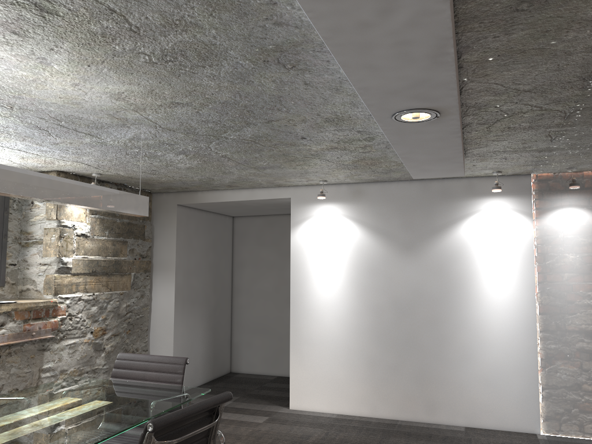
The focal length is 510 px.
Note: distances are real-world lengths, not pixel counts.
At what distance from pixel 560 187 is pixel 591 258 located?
850 mm

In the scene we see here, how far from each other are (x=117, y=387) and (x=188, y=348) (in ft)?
9.83

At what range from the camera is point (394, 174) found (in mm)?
4435

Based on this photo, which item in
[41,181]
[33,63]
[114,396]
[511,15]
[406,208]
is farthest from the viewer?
[406,208]

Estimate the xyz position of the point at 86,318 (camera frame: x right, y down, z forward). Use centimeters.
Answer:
(-186, 85, 455)

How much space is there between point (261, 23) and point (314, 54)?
30cm

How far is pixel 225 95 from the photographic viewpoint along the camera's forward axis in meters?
2.41

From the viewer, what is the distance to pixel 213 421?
6.86 ft

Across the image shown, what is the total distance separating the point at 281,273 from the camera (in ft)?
21.3

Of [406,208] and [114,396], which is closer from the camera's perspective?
[114,396]

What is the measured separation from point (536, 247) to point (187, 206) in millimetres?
3494

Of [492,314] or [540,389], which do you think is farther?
[492,314]

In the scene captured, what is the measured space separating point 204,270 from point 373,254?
87.0 inches

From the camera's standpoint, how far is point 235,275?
669 cm

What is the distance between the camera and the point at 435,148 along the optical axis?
2864 mm

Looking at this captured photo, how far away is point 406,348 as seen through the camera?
458 cm

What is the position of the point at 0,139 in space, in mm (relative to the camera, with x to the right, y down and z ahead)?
(-1877, -528, 3261)

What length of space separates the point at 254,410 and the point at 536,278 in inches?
110

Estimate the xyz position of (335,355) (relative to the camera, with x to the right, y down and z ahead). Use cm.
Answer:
(37, 125, 479)

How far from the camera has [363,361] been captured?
185 inches

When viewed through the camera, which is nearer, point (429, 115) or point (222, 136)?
point (429, 115)

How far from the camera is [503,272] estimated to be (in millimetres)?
4382

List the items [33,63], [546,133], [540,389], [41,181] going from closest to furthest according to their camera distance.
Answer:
1. [33,63]
2. [41,181]
3. [546,133]
4. [540,389]
